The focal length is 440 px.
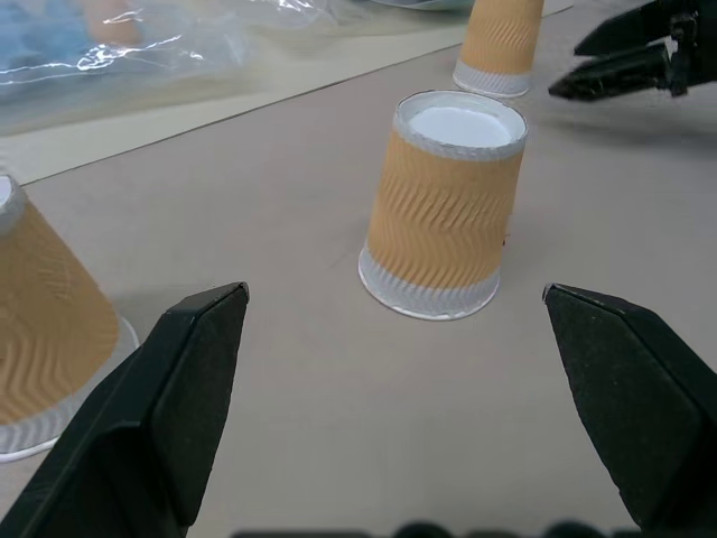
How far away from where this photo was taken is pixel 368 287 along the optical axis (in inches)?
8.95

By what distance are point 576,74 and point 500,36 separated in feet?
0.254

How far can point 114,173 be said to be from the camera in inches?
11.14

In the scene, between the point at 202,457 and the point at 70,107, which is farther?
the point at 70,107

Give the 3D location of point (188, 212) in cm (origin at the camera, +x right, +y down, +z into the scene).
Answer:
(-10.1, -3.3, 26.1)

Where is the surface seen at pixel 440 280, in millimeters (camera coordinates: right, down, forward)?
(37, 5, 202)

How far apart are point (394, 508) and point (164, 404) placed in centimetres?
11.9

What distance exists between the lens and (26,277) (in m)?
0.137

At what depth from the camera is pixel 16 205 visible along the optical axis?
13.3 cm

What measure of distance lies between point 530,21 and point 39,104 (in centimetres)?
38.9

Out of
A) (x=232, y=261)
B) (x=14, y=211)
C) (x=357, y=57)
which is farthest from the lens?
(x=357, y=57)

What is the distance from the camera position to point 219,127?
1.086ft

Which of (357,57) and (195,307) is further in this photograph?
(357,57)

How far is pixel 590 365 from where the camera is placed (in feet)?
0.278

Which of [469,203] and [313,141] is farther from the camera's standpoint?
[313,141]

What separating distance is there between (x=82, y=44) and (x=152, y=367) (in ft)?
1.273

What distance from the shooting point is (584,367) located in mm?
87

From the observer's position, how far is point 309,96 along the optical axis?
14.80 inches

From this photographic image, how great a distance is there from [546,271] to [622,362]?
0.176 metres

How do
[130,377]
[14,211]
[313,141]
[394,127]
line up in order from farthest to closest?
[313,141] → [394,127] → [14,211] → [130,377]

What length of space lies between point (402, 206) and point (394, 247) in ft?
0.069

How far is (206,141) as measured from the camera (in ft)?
1.032

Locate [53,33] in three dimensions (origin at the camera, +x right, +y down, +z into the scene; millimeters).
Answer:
(-246, -189, 352)
